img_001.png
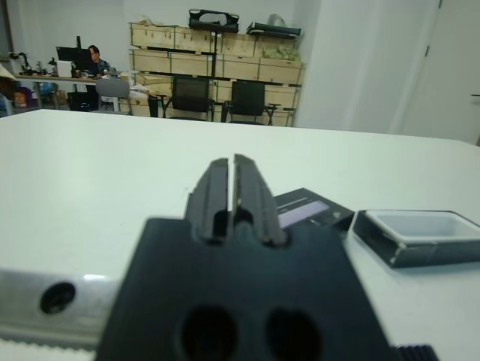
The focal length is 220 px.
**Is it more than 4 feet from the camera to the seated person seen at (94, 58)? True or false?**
True.

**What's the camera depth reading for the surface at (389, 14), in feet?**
About 8.2 feet.

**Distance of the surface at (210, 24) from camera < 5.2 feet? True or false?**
False.

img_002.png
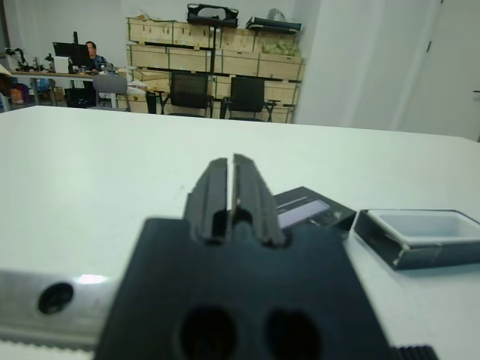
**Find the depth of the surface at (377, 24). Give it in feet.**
About 8.7 feet.

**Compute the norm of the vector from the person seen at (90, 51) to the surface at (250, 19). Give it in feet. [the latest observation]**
About 6.9 feet.

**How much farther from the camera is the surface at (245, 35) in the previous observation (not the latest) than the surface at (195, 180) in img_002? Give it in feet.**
8.7 feet.

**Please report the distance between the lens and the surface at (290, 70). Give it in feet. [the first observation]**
About 9.5 feet.

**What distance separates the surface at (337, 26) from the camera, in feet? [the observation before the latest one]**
About 8.5 feet.

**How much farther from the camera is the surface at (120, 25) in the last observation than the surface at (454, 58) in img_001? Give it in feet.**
2.1 feet.

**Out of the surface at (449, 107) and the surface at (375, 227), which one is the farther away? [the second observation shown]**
The surface at (449, 107).

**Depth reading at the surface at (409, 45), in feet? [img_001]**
About 8.6 feet.

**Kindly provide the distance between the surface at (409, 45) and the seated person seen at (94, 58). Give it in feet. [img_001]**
About 13.0 feet.

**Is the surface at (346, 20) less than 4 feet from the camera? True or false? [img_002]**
False.

